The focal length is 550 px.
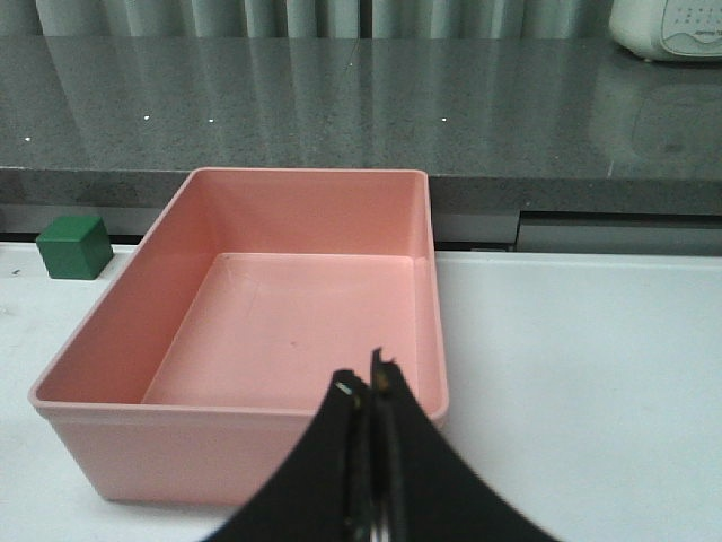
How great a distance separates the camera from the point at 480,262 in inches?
23.78

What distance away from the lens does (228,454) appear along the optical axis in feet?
1.088

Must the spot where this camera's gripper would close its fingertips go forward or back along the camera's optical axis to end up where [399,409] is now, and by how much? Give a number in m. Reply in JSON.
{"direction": "back", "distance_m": 0.023}

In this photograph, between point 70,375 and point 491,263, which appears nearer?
point 70,375

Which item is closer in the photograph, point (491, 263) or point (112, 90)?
point (491, 263)

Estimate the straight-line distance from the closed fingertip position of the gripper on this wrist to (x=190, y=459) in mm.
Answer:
259

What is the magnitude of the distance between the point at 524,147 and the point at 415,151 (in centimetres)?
12.4

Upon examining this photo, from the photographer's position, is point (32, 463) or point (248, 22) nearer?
point (32, 463)

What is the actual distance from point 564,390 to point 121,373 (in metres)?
0.344

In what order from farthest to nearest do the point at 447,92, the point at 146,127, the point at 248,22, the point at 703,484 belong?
the point at 248,22, the point at 447,92, the point at 146,127, the point at 703,484

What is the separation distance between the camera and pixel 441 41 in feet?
3.537

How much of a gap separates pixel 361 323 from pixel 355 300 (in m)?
0.034

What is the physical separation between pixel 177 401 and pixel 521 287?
1.127 ft

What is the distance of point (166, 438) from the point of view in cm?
32.5

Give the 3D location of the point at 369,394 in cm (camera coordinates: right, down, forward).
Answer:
(0.2, 2.4, 10.0)

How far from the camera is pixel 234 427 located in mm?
314

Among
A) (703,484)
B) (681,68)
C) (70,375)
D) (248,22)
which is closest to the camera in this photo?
(70,375)

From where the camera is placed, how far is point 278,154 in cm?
63.0

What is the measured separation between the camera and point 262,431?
1.037ft

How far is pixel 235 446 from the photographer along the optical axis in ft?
1.070

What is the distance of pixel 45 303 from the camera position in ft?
1.835

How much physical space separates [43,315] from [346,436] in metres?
0.548

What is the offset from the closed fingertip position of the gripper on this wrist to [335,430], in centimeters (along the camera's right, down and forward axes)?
(-0.6, -0.5, -2.9)

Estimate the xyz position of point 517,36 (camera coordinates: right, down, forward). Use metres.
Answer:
(0.320, -0.442, 1.120)

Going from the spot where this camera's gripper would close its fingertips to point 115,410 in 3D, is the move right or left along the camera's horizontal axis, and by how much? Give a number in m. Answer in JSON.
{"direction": "left", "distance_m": 0.137}

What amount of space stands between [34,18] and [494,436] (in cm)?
127.0

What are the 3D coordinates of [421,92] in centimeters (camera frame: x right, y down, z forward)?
(9.4, -24.3, 81.7)
